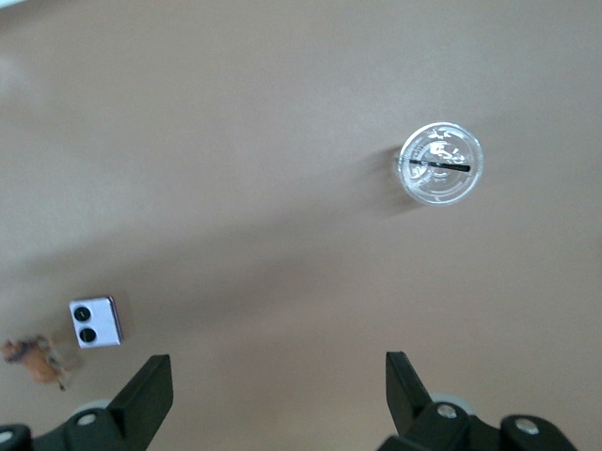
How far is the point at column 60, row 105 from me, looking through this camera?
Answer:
58.6 centimeters.
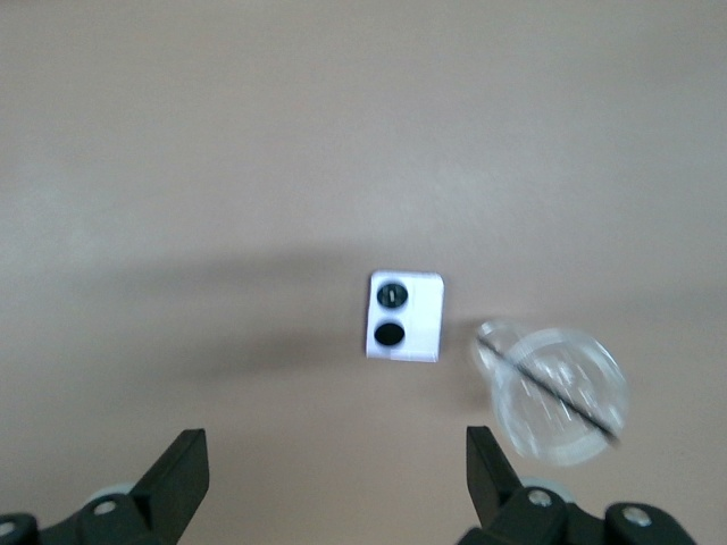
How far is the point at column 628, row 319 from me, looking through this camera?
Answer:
46.0 centimeters.
